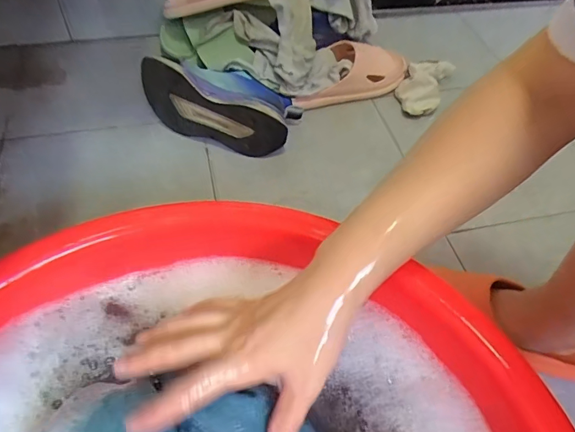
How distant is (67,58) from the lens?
33.36 inches

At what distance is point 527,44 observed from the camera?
29.1 centimetres

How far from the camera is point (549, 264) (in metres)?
0.591

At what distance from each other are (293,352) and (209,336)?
6.3 cm

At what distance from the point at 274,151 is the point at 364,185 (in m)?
0.147

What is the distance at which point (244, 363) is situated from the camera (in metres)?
0.282

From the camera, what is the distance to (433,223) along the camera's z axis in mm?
300

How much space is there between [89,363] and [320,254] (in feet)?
0.670

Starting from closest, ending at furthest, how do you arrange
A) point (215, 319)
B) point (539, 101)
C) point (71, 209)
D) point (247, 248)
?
point (539, 101)
point (215, 319)
point (247, 248)
point (71, 209)

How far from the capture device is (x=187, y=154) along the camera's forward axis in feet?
2.170

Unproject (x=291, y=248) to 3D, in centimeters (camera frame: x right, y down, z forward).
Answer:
(0.4, 3.0, 39.4)

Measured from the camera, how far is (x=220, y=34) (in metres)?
0.708

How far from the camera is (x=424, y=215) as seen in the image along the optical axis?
29.4 centimetres

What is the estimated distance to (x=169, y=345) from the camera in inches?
12.05

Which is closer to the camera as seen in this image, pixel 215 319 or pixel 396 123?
pixel 215 319

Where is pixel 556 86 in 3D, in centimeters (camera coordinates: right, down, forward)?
(16.7, -8.1, 26.7)

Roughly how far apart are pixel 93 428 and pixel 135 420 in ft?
0.126

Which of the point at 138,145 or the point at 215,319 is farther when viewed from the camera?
the point at 138,145

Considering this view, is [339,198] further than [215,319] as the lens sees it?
Yes

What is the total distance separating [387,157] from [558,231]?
26.0 cm

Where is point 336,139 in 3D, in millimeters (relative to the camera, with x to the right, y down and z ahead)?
(80, -124, 698)

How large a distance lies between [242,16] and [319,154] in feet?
0.881

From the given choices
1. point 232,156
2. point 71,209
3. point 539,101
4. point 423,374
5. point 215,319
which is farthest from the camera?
point 232,156
